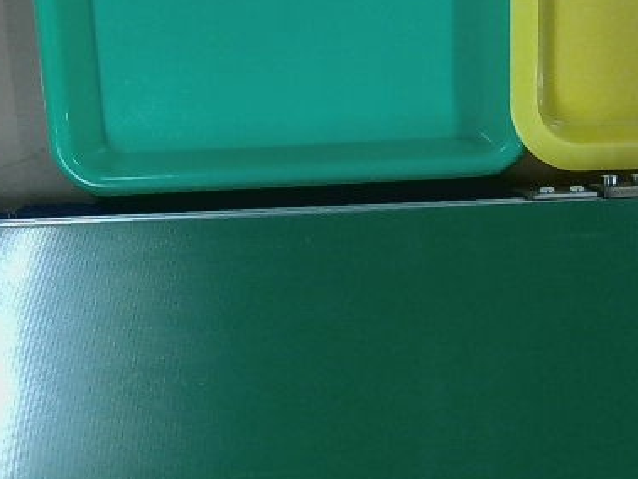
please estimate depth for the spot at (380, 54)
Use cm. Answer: Approximately 42.4 cm
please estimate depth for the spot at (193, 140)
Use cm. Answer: Approximately 43.2 cm
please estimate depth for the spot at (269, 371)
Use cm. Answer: Approximately 38.1 cm
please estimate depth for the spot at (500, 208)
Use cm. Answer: Approximately 36.7 cm
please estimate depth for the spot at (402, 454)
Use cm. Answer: Approximately 38.5 cm
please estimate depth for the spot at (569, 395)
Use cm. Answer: Approximately 38.0 cm
